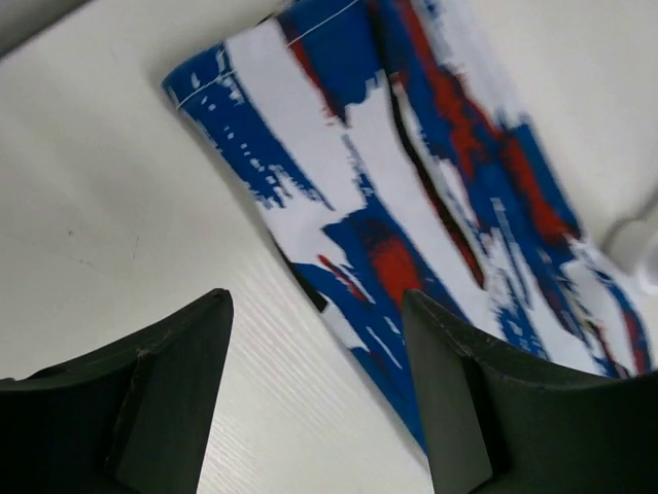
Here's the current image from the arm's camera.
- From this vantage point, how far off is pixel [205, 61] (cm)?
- around 19.5 centimeters
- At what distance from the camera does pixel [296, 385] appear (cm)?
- around 25.1 centimeters
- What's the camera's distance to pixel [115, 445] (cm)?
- around 7.0 centimeters
